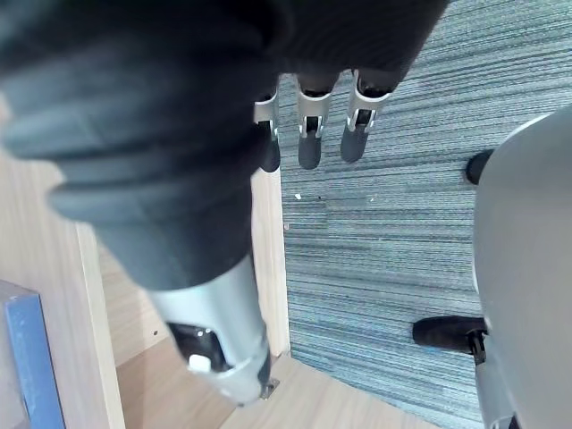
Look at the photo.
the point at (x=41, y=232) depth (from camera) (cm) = 32.6
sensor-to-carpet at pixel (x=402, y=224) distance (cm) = 57.0
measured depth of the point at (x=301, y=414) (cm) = 53.7
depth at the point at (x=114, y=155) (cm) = 4.2
